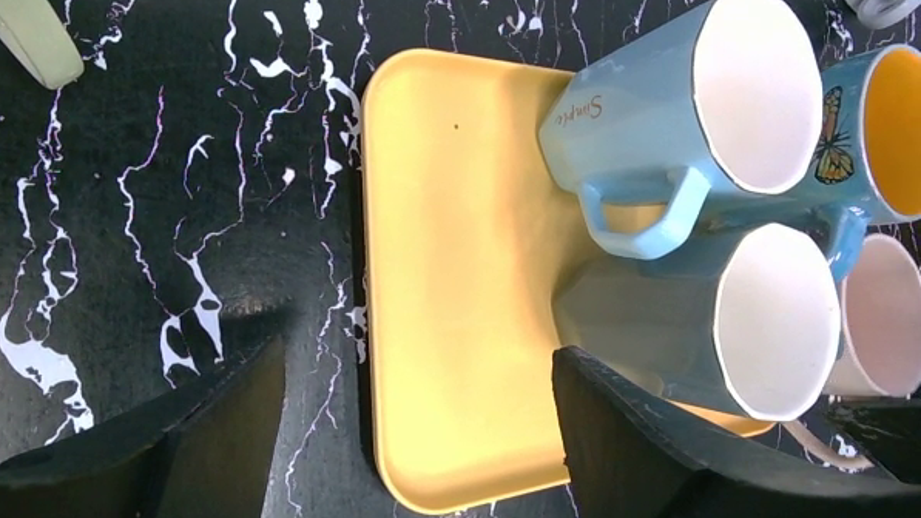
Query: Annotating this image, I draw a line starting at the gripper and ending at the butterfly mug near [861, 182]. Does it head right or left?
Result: right
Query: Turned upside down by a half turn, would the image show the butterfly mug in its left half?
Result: yes
